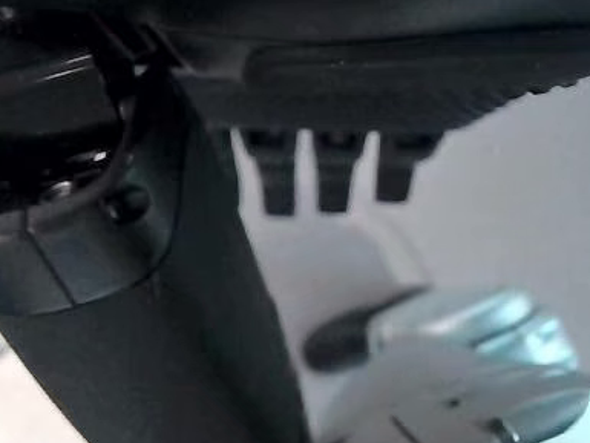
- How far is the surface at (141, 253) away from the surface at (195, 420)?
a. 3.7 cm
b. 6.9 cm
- a. 3.7 cm
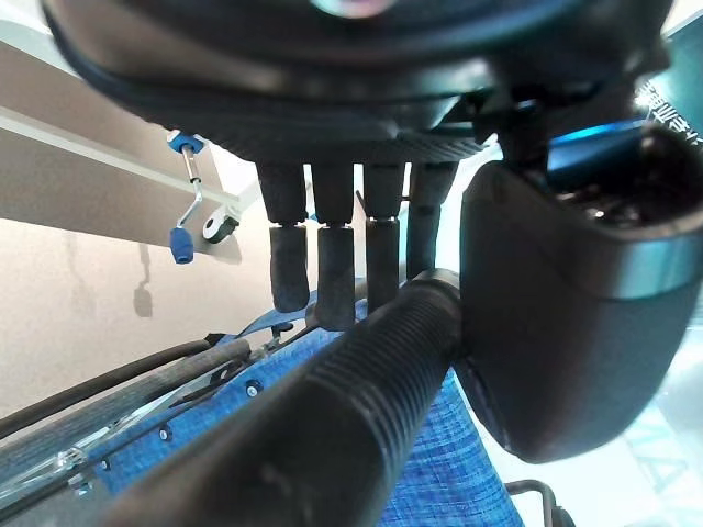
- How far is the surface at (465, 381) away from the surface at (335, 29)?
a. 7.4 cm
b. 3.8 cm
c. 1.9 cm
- a. 7.4 cm
